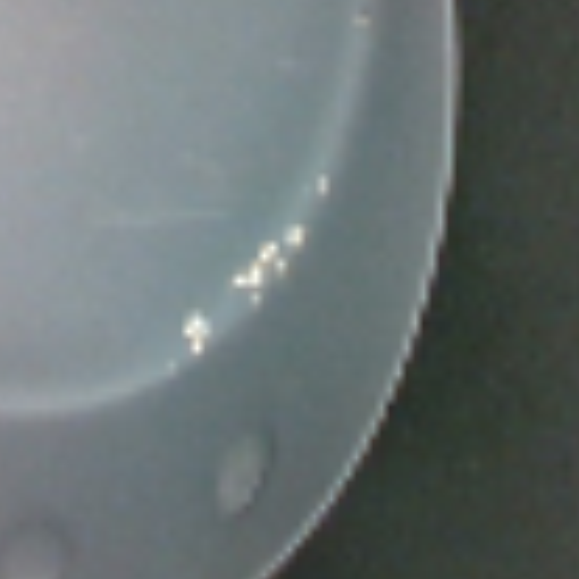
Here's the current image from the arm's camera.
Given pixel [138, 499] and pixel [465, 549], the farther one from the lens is pixel [465, 549].
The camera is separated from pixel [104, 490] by 15.8 centimetres.
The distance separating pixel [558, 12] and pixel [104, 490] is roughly 8.8 centimetres.
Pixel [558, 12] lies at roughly 15.3 centimetres from the camera.
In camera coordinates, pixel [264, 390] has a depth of 15.8 centimetres.
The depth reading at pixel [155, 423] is 16.2 centimetres.
